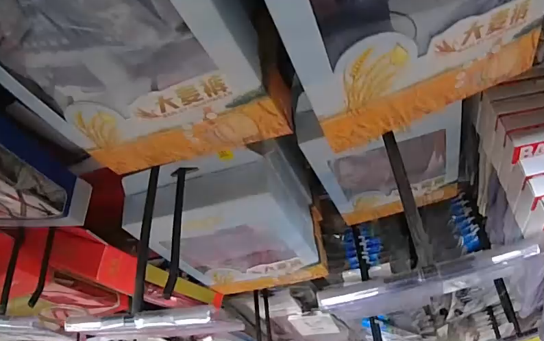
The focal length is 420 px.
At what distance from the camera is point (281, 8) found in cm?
13.8

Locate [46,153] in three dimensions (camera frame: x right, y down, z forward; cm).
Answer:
(-15.6, -0.9, 26.1)

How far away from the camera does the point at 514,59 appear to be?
198 millimetres

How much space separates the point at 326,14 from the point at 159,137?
0.166 m

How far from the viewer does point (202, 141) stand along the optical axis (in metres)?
0.247

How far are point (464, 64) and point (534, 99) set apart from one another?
0.150m

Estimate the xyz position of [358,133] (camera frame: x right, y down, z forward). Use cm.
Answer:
(4.5, -1.9, 21.6)

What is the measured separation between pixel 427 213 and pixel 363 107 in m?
0.442

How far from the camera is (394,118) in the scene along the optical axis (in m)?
0.214

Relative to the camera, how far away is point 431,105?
0.211 meters

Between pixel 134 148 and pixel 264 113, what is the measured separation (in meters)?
0.088

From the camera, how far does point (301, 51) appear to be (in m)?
0.158

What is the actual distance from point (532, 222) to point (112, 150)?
290 mm

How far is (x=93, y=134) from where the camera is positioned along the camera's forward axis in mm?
234

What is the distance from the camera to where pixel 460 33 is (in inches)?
6.54

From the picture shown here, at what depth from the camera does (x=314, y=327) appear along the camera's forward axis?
631mm

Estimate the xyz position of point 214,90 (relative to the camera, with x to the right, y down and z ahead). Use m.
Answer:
(-0.029, -0.039, 0.206)
